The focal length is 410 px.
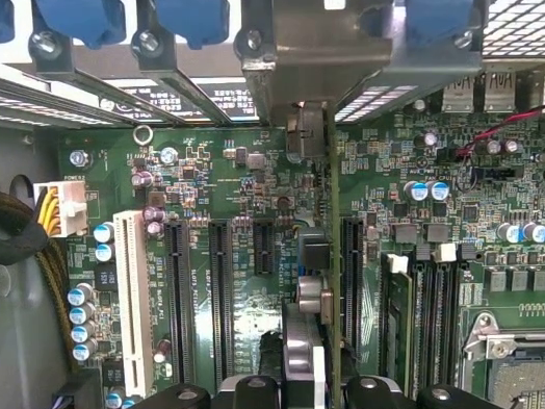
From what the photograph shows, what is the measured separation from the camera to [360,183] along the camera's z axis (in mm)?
191

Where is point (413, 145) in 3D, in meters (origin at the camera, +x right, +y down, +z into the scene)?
(0.065, -0.027, 0.190)

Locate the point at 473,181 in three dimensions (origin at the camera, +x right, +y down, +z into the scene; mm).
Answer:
(94, -11, 189)

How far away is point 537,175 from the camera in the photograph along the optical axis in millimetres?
190

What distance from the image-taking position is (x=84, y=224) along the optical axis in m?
0.190

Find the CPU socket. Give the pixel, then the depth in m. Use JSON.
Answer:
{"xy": [537, 374], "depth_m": 0.197}

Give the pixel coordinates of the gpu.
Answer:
(333, 280)

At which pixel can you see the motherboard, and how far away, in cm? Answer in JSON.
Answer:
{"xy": [231, 175], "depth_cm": 19.2}

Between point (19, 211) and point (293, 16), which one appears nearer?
point (293, 16)

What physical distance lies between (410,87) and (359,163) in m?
0.094

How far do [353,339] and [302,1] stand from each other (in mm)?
159

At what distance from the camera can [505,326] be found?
0.643 feet

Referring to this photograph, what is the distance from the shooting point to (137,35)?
8.0cm

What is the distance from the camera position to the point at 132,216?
0.597 ft

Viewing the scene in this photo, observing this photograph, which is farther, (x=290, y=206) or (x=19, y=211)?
(x=290, y=206)

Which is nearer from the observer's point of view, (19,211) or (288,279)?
(19,211)

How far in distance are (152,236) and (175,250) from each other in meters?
0.012

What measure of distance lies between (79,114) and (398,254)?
148 mm

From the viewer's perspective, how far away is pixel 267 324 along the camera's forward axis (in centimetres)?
19.7

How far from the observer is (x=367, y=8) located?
0.075 m
